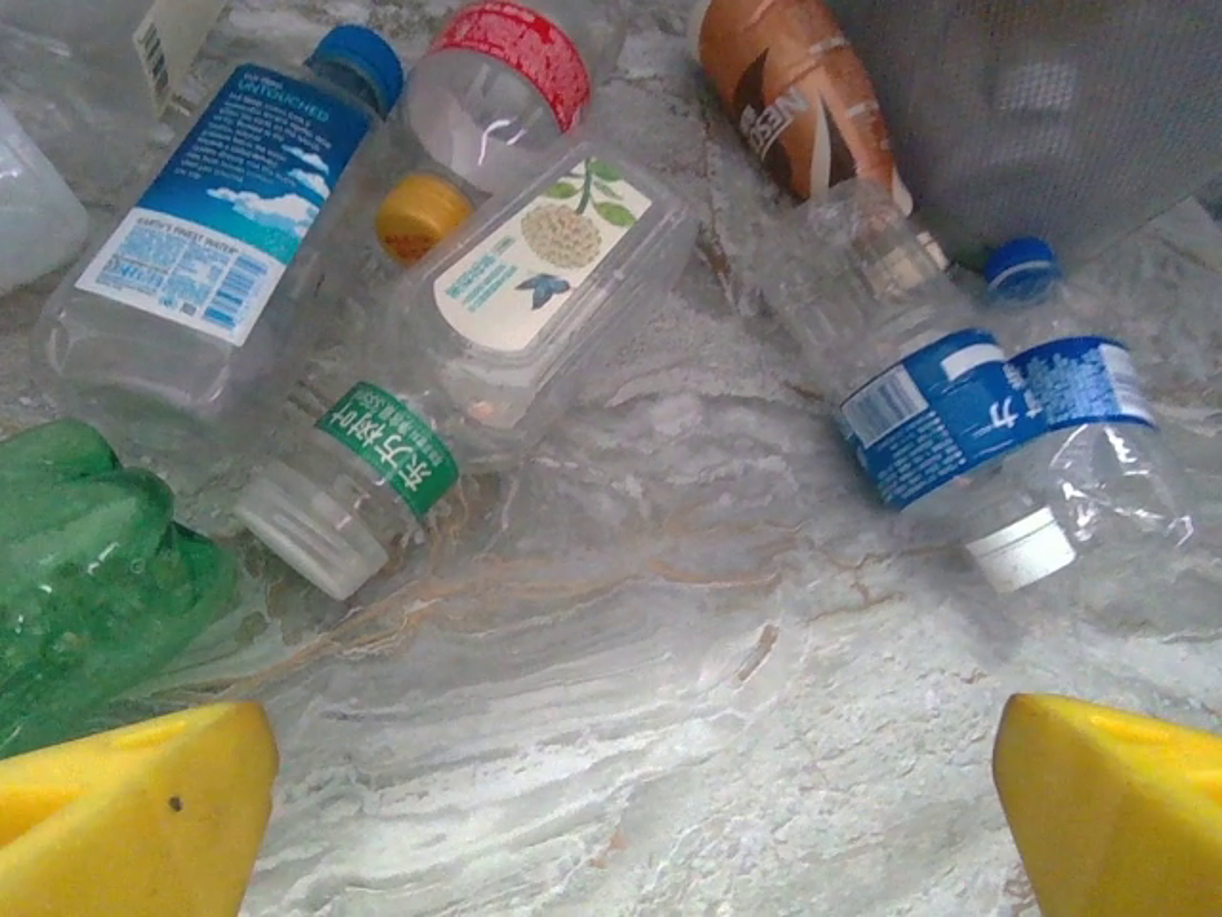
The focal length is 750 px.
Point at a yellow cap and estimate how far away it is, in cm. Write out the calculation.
Pixel: (426, 209)
Endpoints: (381, 245), (451, 185)
Span in pixels = sqrt((451 - 381)^2 + (245 - 185)^2) = 92 px
Actual span: about 3.0 cm
Depth = focal length * actual span / span in pixels = 750 * 3.0 / 92 = 24.5 cm
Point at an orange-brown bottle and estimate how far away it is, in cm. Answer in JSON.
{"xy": [791, 81], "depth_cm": 32.3}
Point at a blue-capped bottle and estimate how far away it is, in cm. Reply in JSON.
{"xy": [176, 339], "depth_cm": 18.4}
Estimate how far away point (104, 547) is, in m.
0.16
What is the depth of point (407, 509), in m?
0.21
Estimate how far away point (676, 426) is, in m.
0.28
